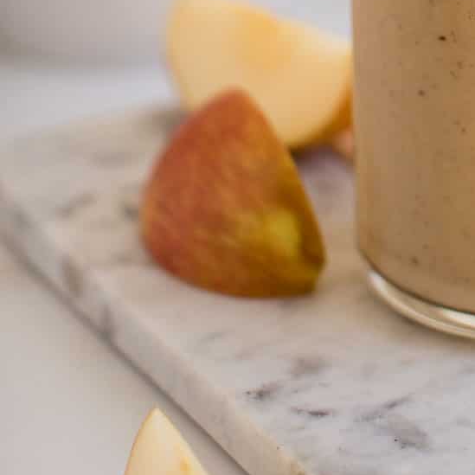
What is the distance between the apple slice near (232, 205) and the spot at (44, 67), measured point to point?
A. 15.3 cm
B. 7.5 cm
A. 15.3 cm
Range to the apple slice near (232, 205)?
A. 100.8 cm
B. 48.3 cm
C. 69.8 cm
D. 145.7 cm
B. 48.3 cm
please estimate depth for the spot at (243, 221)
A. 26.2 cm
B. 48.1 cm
B. 48.1 cm
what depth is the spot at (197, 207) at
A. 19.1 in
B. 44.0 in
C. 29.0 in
A. 19.1 in
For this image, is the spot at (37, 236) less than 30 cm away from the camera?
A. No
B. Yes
A. No
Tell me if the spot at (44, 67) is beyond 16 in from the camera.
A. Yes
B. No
A. Yes
